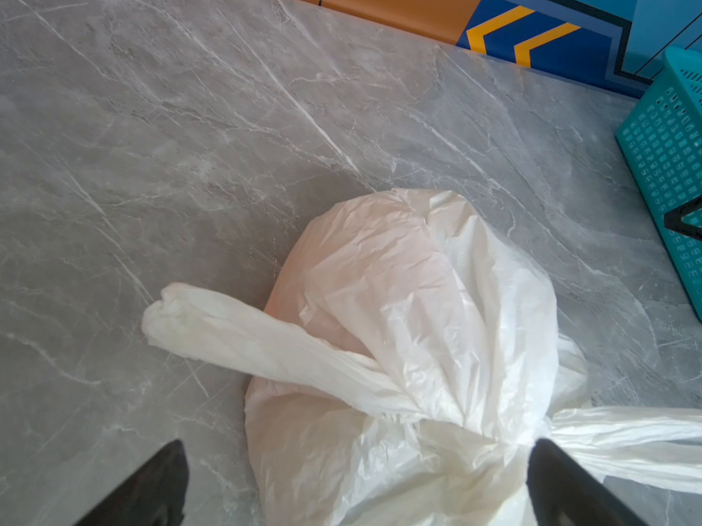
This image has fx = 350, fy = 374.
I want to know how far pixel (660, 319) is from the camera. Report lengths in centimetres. Around 39.9 cm
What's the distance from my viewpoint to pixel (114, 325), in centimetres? Around 24.7 cm
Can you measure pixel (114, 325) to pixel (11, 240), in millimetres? Around 89 mm
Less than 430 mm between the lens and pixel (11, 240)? Yes
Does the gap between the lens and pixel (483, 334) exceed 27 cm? No
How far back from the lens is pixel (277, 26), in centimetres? Around 39.6 cm
